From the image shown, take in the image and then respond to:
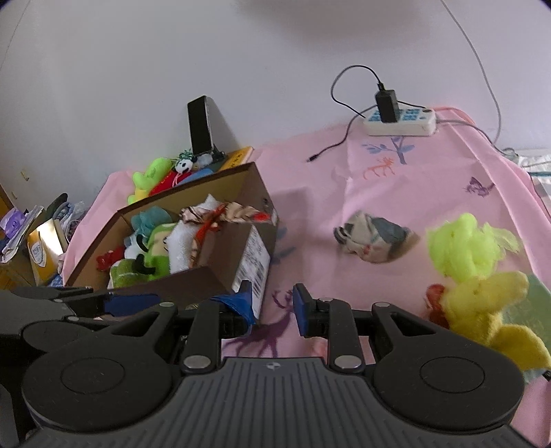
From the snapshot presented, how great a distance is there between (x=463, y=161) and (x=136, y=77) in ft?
2.938

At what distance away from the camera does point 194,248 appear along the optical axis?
0.276 meters

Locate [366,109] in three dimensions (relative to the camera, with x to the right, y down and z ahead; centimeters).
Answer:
(23.6, -29.9, 58.8)

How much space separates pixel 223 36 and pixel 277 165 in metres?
0.382

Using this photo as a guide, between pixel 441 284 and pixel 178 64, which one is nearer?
pixel 441 284

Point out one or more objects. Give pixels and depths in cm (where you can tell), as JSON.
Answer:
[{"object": "neon-yellow puff", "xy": [461, 248], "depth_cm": 18.4}, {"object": "yellow plush", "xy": [489, 310]}, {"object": "balled grey-white cloth", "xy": [374, 238], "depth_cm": 25.5}]

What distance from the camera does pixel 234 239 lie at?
0.269m

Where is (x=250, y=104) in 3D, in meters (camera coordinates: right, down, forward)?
(-0.068, -0.329, 0.652)

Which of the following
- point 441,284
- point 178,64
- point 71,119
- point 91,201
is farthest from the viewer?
point 91,201

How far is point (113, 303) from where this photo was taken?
0.172m

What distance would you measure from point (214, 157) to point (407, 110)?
1.819 ft

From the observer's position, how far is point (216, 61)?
580mm

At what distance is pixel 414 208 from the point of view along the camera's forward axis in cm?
32.7

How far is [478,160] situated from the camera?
33.3cm

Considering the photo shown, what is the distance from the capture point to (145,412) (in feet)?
0.118

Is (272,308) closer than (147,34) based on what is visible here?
Yes

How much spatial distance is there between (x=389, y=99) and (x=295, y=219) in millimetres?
325

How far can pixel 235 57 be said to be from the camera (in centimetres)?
56.5
